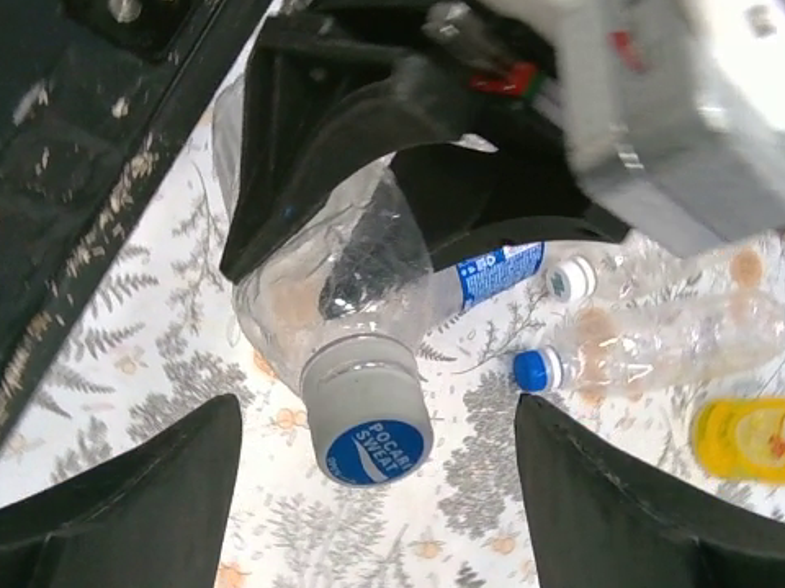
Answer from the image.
Q: If the blue cap at [532, 368] gets picked up only if it is not farther from the camera than the white cap at [360, 384], does the blue cap at [532, 368] get picked up?
A: no
Q: To fix the centring error on the blue cap at [532, 368], should the camera be rotated right or left?
A: right
Q: If a tracker's offset is estimated x minus true x (rightward positive), and it put the estimate on the yellow juice bottle at [774, 441] when the truth was the white cap at [360, 384], is the offset positive or negative?
A: positive
Q: For an observer opposite the camera and looking at it, does the white cap at [360, 384] appear to the left of the yellow juice bottle at [774, 441]?
A: no
Q: Using a heat-style depth colormap where near is light and far is dark, would the blue cap at [532, 368] or the white cap at [360, 384] be the lighter patch? Answer the white cap at [360, 384] or the blue cap at [532, 368].
A: the white cap
Q: In a left-right flipped copy of this image, is the gripper to the left or right of the blue cap at [532, 368]?
A: right
